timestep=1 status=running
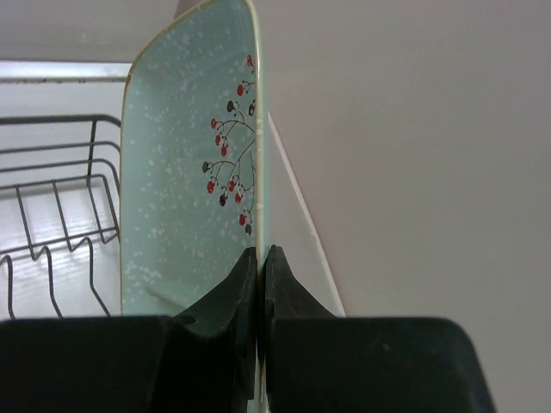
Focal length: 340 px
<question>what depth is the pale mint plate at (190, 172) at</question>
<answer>19.2 centimeters.</answer>
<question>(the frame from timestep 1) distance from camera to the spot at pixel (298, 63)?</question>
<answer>28.7 centimeters.</answer>
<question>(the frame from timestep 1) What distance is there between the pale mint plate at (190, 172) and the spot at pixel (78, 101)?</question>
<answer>29.2 centimeters.</answer>
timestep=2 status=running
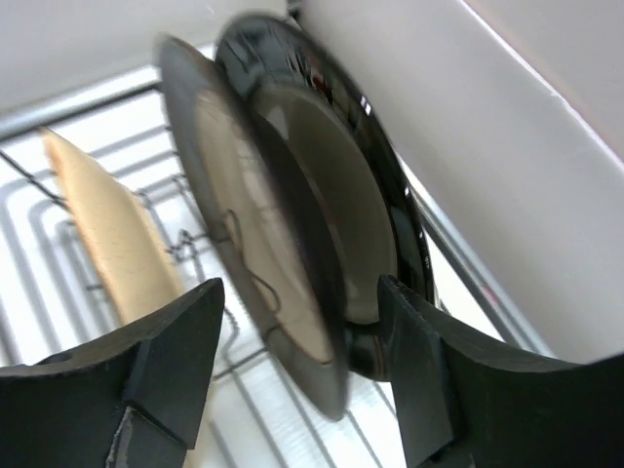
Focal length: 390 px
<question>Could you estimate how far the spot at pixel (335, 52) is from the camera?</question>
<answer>46.1 centimeters.</answer>
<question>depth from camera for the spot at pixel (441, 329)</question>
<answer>9.3 centimeters.</answer>
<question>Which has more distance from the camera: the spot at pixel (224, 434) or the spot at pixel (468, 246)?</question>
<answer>The spot at pixel (468, 246).</answer>
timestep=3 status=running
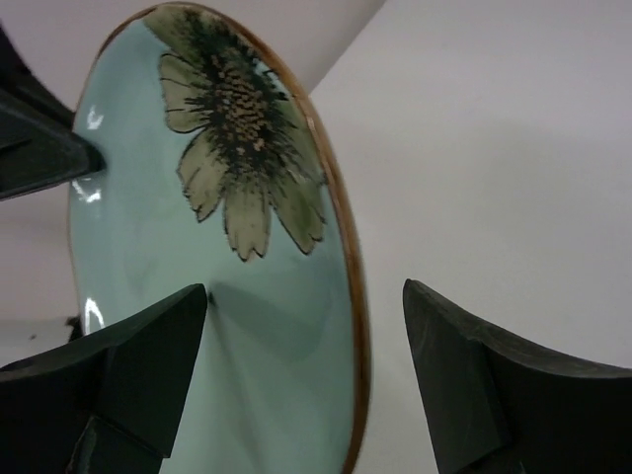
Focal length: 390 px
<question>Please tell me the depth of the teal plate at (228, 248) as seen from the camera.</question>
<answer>12.7 centimeters.</answer>
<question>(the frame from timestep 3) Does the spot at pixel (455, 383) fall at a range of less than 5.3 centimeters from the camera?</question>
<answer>Nope.</answer>
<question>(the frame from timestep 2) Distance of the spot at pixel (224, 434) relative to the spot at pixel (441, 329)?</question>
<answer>25.7 centimeters.</answer>
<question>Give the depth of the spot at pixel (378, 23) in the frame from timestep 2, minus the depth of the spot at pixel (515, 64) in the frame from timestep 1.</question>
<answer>22.2 centimeters.</answer>
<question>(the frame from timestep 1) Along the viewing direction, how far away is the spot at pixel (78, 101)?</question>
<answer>39.3 centimeters.</answer>
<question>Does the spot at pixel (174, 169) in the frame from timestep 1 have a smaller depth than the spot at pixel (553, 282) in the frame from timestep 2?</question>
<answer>Yep.</answer>
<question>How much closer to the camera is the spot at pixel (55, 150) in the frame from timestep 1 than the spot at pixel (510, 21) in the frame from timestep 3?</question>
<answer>8.3 centimeters.</answer>
